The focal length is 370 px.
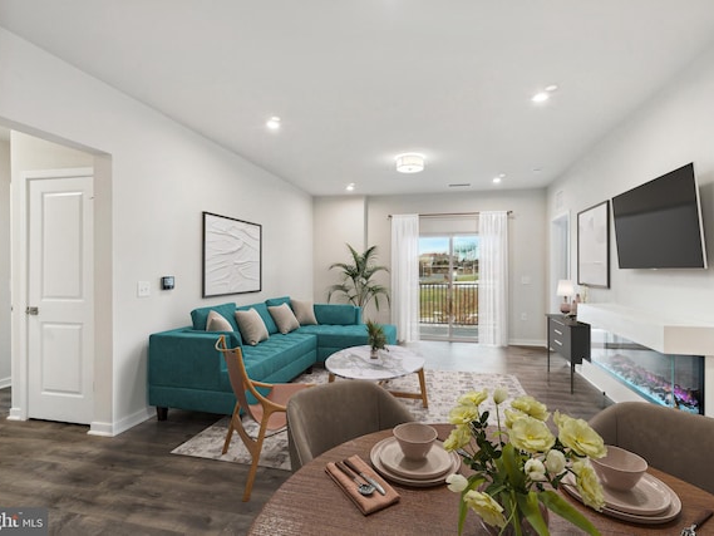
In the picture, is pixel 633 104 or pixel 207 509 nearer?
pixel 207 509

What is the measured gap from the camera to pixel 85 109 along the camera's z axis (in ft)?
8.70

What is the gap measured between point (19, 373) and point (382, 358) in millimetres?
3071

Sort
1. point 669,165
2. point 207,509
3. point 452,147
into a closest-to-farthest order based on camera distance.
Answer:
point 207,509, point 669,165, point 452,147

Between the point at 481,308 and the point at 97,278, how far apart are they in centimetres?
541

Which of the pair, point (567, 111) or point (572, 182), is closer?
point (567, 111)

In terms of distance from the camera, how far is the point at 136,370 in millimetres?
3069

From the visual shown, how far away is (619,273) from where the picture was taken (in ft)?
11.3

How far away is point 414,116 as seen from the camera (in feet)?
10.9

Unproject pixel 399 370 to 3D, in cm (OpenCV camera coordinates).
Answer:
(35, 83, 296)

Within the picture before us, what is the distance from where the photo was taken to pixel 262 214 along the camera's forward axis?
5123 millimetres

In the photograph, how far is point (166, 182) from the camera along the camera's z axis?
3.41m

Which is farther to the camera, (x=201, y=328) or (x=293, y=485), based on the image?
(x=201, y=328)

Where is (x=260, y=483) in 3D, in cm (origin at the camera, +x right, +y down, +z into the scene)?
(-57, 129, 220)

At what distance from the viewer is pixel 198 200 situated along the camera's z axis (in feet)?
12.6

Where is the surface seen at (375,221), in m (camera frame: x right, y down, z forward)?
(0.36, -0.88, 6.90)

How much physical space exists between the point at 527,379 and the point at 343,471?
3.86m

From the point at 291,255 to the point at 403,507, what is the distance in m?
5.39

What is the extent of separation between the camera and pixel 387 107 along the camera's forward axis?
315 centimetres

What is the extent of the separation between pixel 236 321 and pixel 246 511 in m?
2.22

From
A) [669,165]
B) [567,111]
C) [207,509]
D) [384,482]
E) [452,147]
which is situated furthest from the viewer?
[452,147]

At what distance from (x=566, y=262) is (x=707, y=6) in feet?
13.3

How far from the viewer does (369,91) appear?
9.41 ft
